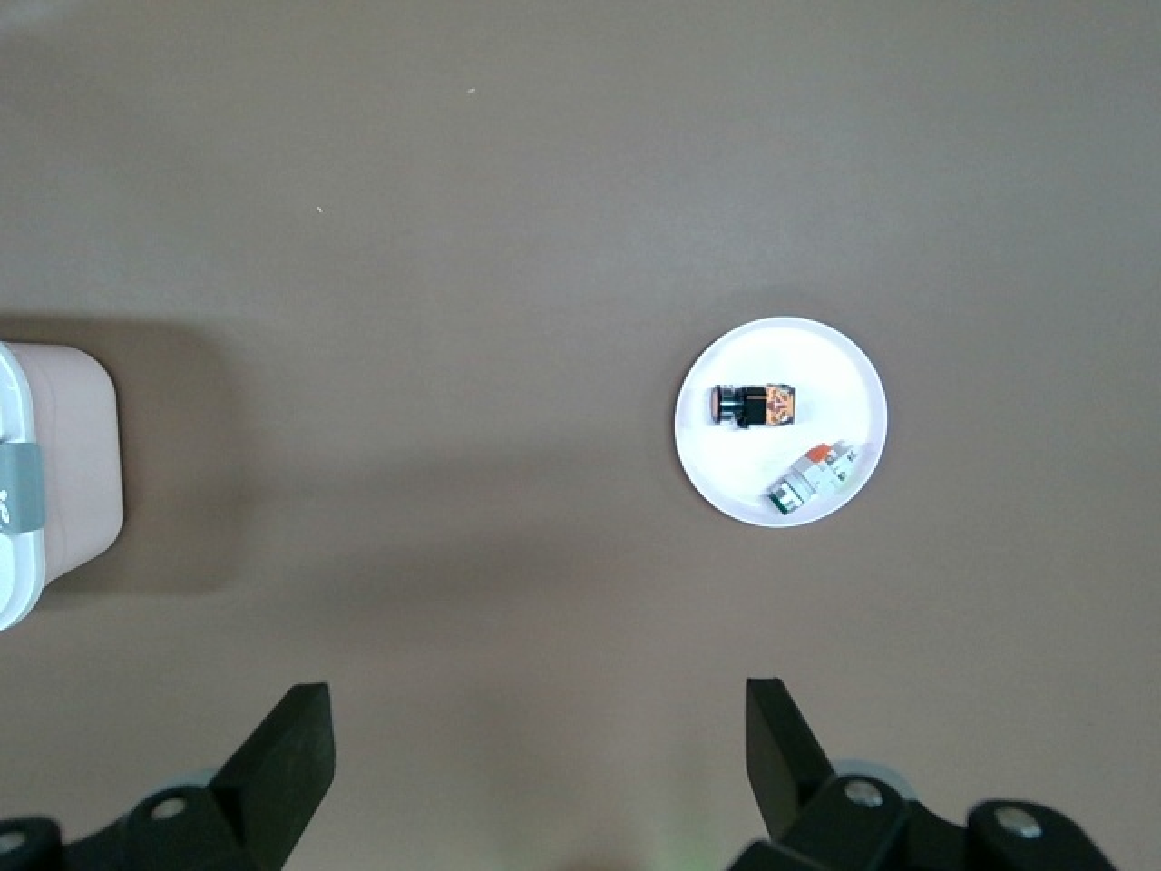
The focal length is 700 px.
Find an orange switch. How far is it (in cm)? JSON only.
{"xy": [753, 403], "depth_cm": 60.1}
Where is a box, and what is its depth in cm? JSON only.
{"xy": [55, 456], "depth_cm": 53.8}
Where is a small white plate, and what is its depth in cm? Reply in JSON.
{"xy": [817, 354], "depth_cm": 61.7}
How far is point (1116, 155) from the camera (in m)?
0.592
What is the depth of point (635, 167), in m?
0.603
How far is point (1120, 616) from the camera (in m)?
0.648
